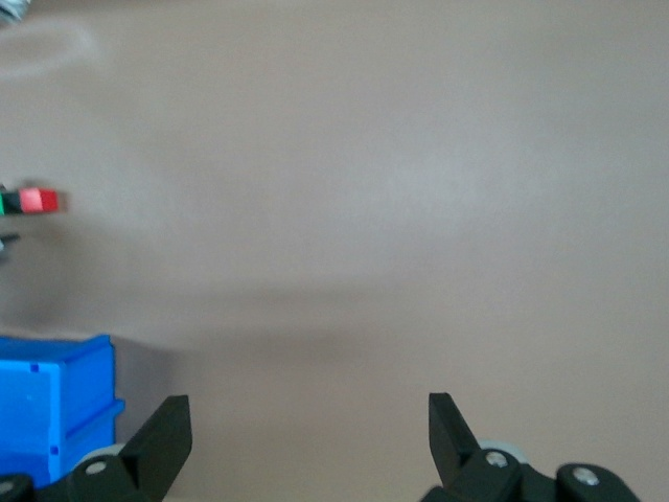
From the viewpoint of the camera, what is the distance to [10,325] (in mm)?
725

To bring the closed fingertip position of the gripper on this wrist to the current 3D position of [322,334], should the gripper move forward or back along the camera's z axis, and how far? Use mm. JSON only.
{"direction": "forward", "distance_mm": 508}

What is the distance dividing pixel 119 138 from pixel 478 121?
0.592 meters

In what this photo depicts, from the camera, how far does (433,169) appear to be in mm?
638

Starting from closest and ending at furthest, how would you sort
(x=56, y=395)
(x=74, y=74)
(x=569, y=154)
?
(x=56, y=395)
(x=569, y=154)
(x=74, y=74)

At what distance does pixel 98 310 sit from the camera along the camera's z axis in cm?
70.8

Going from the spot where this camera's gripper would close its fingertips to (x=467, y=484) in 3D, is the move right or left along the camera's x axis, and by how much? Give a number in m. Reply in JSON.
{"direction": "right", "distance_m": 0.042}

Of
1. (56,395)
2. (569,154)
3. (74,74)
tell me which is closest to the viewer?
(56,395)

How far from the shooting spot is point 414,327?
65.7 centimetres

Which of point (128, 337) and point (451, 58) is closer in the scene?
point (451, 58)

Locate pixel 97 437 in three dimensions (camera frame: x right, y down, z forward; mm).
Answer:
(-392, 303, 656)

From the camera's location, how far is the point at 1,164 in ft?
2.318

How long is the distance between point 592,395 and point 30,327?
0.965 metres

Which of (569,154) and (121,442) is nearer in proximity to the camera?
(569,154)

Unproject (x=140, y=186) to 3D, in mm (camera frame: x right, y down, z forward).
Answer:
(-335, -112, 685)

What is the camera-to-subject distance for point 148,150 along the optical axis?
68.0 centimetres

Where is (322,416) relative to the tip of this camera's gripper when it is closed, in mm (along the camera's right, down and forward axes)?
(-14, 217, 517)

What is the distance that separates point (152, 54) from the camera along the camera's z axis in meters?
0.668

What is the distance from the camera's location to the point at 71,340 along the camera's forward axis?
71.6cm

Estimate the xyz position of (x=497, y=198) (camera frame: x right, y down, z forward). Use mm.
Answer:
(250, -85, 631)

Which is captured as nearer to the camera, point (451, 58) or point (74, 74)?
point (451, 58)

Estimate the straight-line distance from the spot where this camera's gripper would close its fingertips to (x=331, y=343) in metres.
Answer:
0.516

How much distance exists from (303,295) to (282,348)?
98mm

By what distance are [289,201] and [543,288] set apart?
0.427 meters

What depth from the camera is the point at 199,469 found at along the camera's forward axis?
70.9 centimetres

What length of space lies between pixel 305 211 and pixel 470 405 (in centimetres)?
41.4

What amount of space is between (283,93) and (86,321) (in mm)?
525
